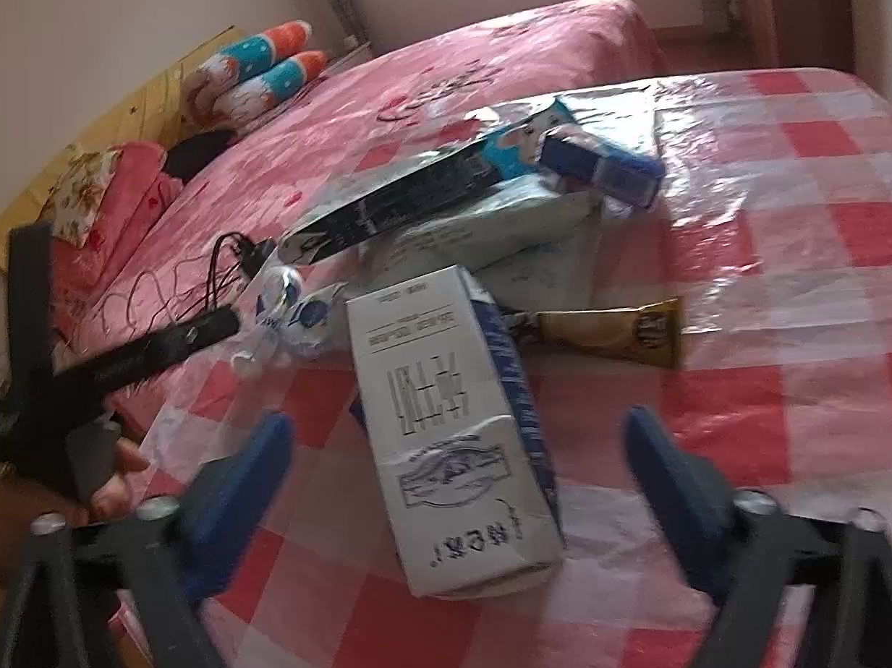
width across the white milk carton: 6 cm
